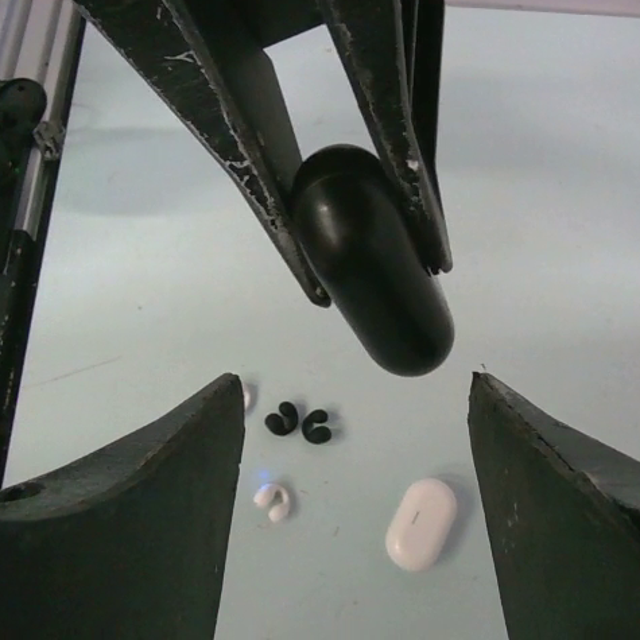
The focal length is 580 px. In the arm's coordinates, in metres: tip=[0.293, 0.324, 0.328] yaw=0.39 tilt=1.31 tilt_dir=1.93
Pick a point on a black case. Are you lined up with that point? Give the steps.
Black case: pixel (376, 263)
Where the gripper would land if it went straight down: (302, 512)
Gap right in the image: about 0.001 m
Gap up in the image: about 0.017 m
Image right, in the arm's axes = (cos(yaw), sin(yaw)) = (cos(0.39), sin(0.39)) = (0.925, 0.380)
Image up, in the arm's axes = (-sin(yaw), cos(yaw)) = (-0.380, 0.925)
Move = gap right * image right + gap up * image up = 0.001 * (0.925, 0.380) + 0.017 * (-0.380, 0.925) = (-0.006, 0.016) m
Target = tip + move = (0.293, 0.324) + (-0.006, 0.016) = (0.287, 0.340) m
Length of the move = sqrt((-0.006)^2 + 0.016^2) = 0.017 m
Lined up (within 0.02 m)? 0.017 < 0.02, so yes
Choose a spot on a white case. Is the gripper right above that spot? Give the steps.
White case: pixel (418, 523)
Where the gripper would land if it went straight down: (302, 512)
Gap right in the image: about 0.083 m
Gap up in the image: about -0.009 m
Image right, in the arm's axes = (cos(yaw), sin(yaw)) = (cos(0.39), sin(0.39)) = (0.925, 0.380)
Image up, in the arm's axes = (-sin(yaw), cos(yaw)) = (-0.380, 0.925)
Move = gap right * image right + gap up * image up = 0.083 * (0.925, 0.380) + (-0.009) * (-0.380, 0.925) = (0.080, 0.023) m
Target = tip + move = (0.293, 0.324) + (0.080, 0.023) = (0.373, 0.347) m
Length of the move = sqrt(0.080^2 + 0.023^2) = 0.083 m
Lined up (within 0.02 m)? 0.083 >= 0.02, so no
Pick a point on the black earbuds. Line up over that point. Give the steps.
Black earbuds: pixel (318, 434)
Where the gripper would land if it went straight down: (302, 512)
Gap right in the image: about 0.010 m
Gap up in the image: about 0.055 m
Image right, in the arm's axes = (cos(yaw), sin(yaw)) = (cos(0.39), sin(0.39)) = (0.925, 0.380)
Image up, in the arm's axes = (-sin(yaw), cos(yaw)) = (-0.380, 0.925)
Move = gap right * image right + gap up * image up = 0.010 * (0.925, 0.380) + 0.055 * (-0.380, 0.925) = (-0.012, 0.055) m
Target = tip + move = (0.293, 0.324) + (-0.012, 0.055) = (0.281, 0.379) m
Length of the move = sqrt((-0.012)^2 + 0.055^2) = 0.056 m
Lined up before moving (within 0.02 m)? 0.056 >= 0.02, so no
